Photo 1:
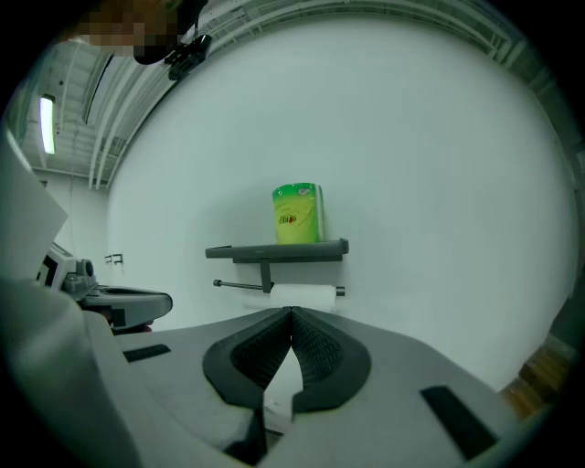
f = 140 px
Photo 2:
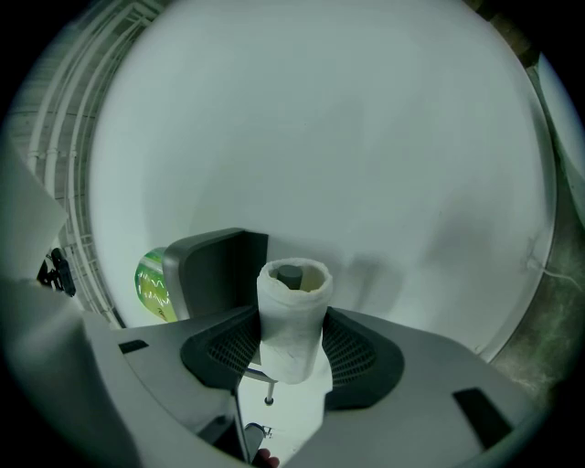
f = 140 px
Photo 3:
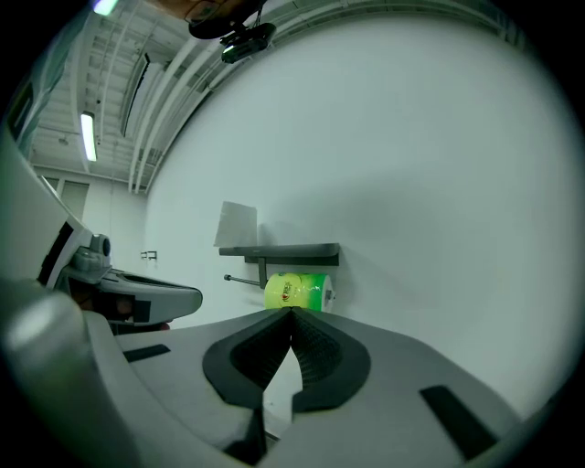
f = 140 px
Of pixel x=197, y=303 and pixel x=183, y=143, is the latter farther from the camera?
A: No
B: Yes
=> B
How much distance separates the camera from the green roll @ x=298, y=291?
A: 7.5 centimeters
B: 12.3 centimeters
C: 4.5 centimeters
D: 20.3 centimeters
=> D
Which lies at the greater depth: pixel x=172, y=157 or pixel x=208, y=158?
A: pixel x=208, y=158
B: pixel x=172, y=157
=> B
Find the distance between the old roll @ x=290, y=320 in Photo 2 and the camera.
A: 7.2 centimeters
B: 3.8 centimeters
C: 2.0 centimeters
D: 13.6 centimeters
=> A
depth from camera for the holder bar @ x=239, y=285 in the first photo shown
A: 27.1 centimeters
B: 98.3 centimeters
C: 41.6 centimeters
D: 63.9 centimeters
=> A
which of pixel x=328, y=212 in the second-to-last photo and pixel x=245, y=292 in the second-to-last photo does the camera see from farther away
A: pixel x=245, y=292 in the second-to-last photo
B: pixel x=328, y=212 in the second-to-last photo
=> A
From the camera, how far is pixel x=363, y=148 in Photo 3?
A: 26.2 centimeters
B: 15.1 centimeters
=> A
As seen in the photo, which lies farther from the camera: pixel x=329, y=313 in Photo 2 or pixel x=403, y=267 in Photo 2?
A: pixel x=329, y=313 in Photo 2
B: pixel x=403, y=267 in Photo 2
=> B
